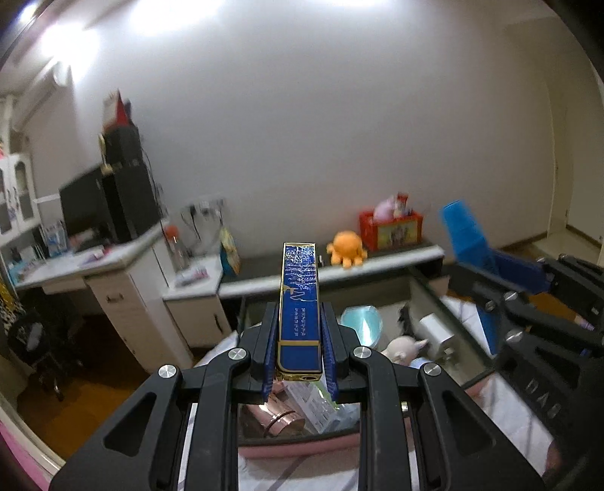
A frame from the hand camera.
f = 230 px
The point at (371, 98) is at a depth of 41.6 in.
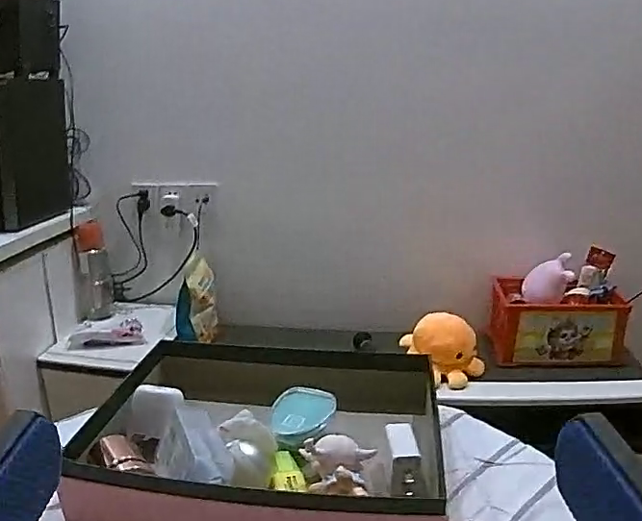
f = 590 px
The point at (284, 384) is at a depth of 22.7 in.
